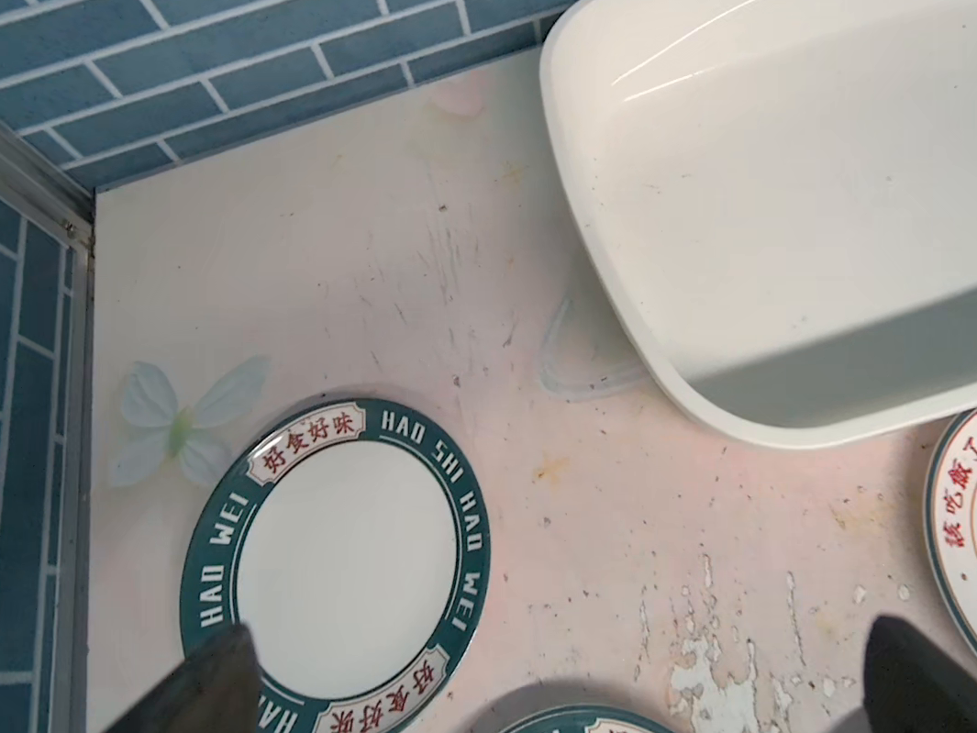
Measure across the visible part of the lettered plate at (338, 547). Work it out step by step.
True span ≈ 17.8 cm
Edge pixels: (250, 447), (429, 702)
Apparent span = √((429 - 250)² + (702 - 447)²) = 312 px
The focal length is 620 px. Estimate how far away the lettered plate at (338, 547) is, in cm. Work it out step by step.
Depth = focal length × true span / apparent span = 620 × 17.8 / 312 = 35.4 cm
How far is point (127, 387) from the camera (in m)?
0.435
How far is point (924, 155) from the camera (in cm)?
45.0
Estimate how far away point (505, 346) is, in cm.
42.0
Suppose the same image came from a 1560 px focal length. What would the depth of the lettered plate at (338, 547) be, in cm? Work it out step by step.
Depth = focal length × true span / apparent span = 1560 × 17.8 / 312 = 89.0 cm
